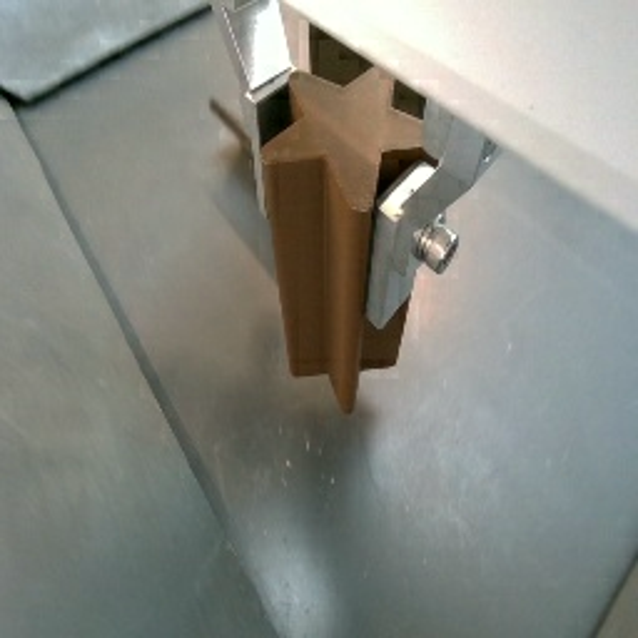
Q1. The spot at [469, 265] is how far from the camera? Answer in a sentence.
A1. Along the camera's viewing axis, the spot at [469, 265] is 10.2 in out.

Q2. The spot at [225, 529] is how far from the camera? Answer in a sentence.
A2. Along the camera's viewing axis, the spot at [225, 529] is 7.7 in out.

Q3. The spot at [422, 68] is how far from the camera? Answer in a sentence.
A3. Along the camera's viewing axis, the spot at [422, 68] is 3.0 in out.

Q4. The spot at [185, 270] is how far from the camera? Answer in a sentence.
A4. Along the camera's viewing axis, the spot at [185, 270] is 10.6 in out.

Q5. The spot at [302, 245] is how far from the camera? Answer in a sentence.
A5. Along the camera's viewing axis, the spot at [302, 245] is 5.3 in out.

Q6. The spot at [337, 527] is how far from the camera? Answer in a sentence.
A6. Along the camera's viewing axis, the spot at [337, 527] is 7.6 in out.

